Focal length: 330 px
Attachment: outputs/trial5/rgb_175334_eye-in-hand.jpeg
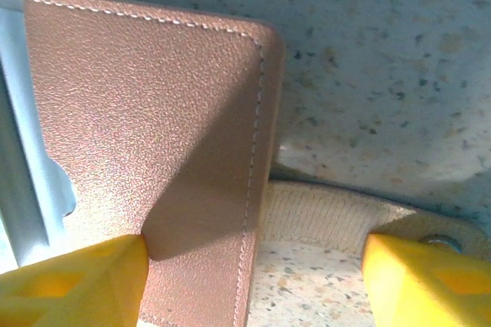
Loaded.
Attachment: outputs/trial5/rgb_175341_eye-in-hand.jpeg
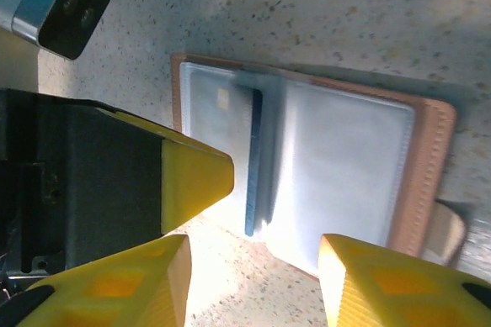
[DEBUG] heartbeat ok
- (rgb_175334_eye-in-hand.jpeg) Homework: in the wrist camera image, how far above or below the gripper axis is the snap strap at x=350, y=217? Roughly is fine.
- Roughly 1 cm up.
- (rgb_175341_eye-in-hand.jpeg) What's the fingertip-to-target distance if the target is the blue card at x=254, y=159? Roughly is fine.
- It's 8 cm.
